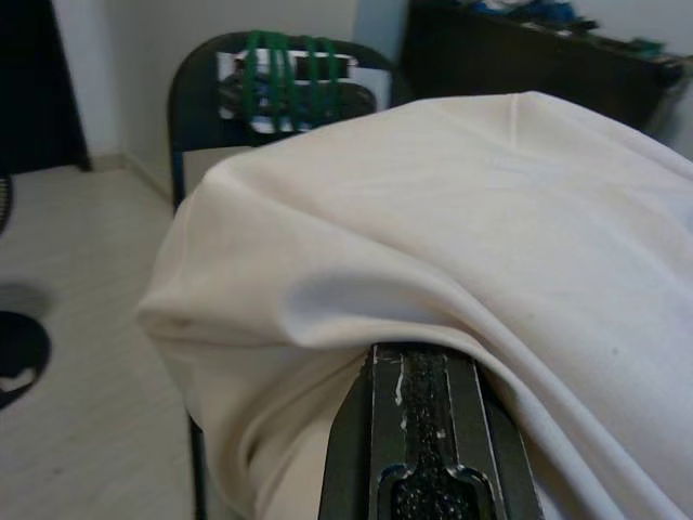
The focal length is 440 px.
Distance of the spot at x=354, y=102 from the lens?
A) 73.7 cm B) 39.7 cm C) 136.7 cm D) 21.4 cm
A)
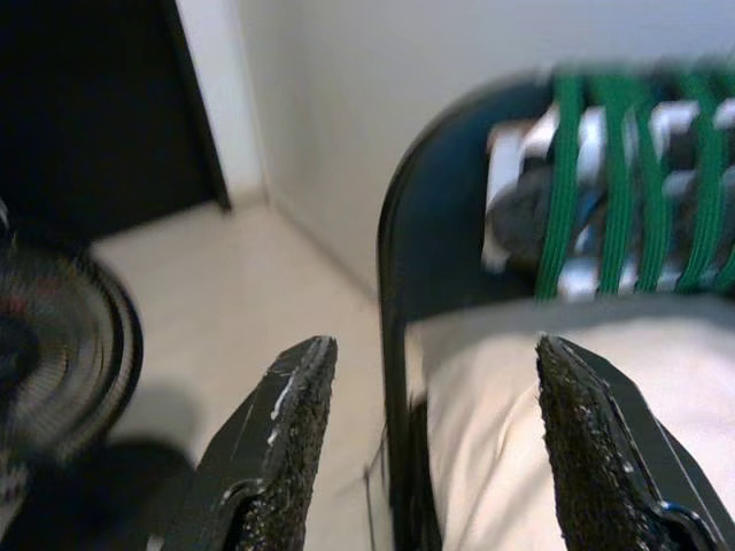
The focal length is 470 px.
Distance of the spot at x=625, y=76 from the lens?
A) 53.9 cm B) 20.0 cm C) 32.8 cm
C)
